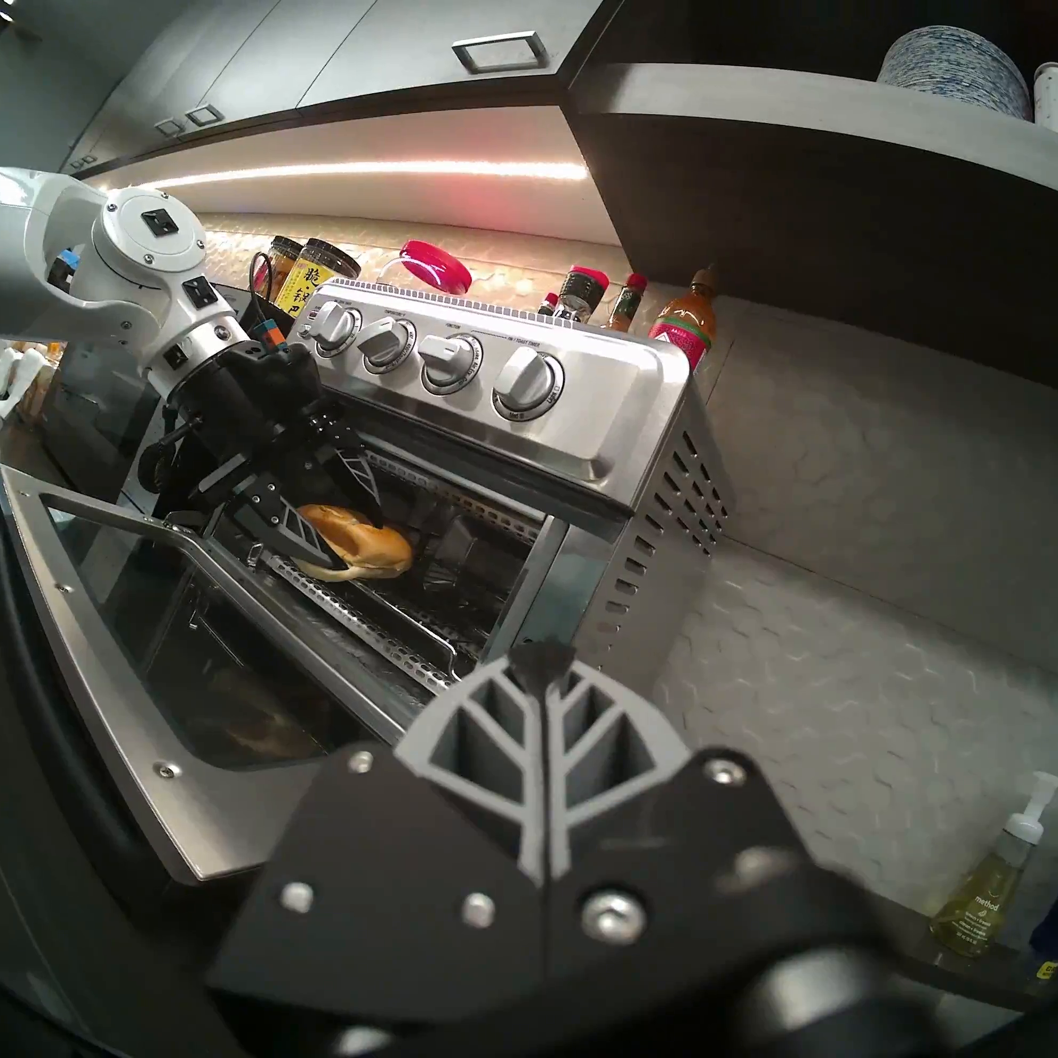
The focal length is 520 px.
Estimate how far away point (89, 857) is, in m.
0.164
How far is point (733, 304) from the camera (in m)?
0.689
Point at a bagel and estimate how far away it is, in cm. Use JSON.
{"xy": [359, 544], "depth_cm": 38.5}
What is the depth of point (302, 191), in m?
1.033
